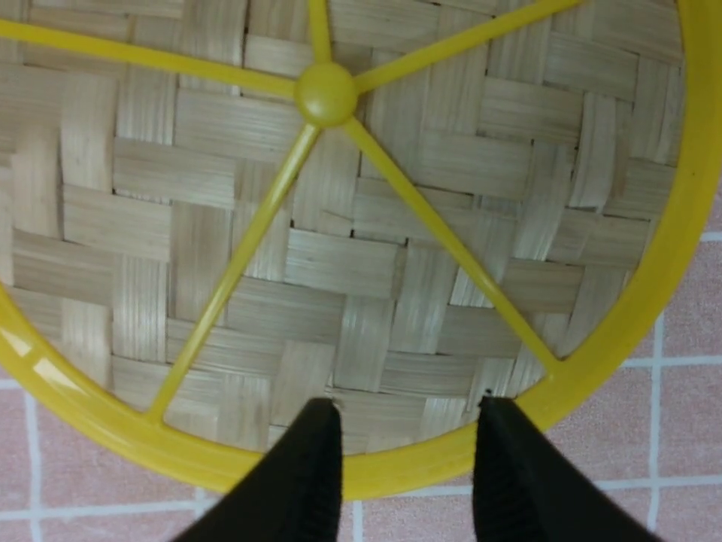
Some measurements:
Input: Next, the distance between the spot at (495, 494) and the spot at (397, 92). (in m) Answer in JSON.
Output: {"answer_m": 0.103}
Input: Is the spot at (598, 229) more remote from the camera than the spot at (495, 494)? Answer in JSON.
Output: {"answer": true}
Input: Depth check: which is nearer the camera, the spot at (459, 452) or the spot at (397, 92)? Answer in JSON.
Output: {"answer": "spot at (397, 92)"}
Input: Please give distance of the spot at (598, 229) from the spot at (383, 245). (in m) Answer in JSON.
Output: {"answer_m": 0.059}
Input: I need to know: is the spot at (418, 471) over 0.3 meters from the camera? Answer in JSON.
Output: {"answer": false}
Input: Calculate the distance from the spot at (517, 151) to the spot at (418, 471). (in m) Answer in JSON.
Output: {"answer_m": 0.094}
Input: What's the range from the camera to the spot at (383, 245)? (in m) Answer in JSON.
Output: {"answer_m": 0.176}
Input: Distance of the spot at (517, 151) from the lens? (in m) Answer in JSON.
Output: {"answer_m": 0.173}
